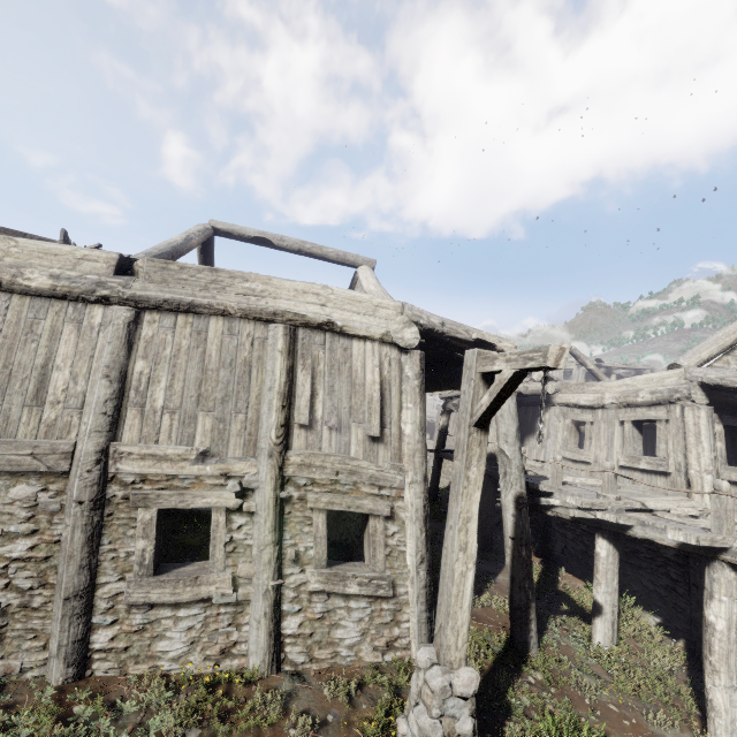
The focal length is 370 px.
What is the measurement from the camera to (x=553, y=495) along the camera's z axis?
29.1ft

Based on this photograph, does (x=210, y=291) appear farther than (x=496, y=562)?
No

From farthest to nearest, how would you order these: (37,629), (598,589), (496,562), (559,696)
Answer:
(496,562)
(598,589)
(559,696)
(37,629)

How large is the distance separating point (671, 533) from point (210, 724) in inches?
264

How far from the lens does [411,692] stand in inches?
168

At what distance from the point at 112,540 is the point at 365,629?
3956 millimetres

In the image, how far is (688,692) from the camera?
5.97 m

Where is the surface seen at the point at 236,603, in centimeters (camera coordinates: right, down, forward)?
(-192, 342, 536)

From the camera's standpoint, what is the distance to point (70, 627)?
474 centimetres

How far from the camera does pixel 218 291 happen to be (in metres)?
6.01

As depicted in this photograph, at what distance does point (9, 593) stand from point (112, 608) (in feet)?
4.00

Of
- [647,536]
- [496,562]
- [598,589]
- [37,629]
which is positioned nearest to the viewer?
[37,629]

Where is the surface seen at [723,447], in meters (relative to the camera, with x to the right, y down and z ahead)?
(8.06, 1.79, 8.36)

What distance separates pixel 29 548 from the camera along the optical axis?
190 inches

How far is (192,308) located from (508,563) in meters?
7.05

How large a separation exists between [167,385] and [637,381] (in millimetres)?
11172

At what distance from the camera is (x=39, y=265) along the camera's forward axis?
542 centimetres

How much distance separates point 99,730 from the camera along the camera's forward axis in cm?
409

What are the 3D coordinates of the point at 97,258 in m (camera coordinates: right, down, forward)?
(-4.16, -1.69, 5.66)

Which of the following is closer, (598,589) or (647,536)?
(647,536)

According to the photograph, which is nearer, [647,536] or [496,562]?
[647,536]

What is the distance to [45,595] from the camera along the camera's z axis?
15.8ft

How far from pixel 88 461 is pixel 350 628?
457 cm
